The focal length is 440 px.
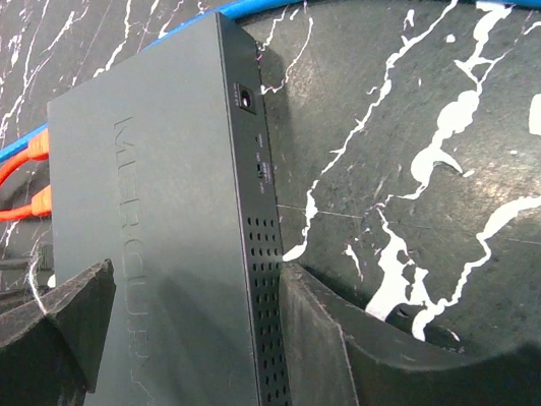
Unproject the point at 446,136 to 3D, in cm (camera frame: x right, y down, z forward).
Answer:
(5.1, -1.9, 13.6)

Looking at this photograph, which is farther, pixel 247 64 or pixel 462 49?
pixel 247 64

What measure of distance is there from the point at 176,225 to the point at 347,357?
3.44 inches

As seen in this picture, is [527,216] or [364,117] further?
[364,117]

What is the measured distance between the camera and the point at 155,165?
155 mm

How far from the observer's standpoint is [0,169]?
0.232 meters

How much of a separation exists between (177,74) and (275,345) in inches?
3.85

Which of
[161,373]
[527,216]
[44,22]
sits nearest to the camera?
[527,216]

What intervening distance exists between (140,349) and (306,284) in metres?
0.072

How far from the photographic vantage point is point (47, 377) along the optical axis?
0.277 ft

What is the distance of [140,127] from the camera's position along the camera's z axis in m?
0.160

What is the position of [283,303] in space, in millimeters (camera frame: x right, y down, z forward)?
(4, 31, 137)

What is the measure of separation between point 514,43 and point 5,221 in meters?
0.250

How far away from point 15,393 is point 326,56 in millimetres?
136

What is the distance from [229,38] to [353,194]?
0.221 feet

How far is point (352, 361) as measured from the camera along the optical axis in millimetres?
73

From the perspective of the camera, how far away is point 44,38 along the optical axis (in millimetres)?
246

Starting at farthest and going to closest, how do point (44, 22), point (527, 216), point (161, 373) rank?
1. point (44, 22)
2. point (161, 373)
3. point (527, 216)

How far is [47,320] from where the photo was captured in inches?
3.40

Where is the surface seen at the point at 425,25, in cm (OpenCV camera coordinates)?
(4.6, -5.4, 14.2)

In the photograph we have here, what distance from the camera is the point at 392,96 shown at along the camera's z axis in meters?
0.145

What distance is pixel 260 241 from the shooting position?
0.145 m

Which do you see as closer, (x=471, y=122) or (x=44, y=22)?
(x=471, y=122)
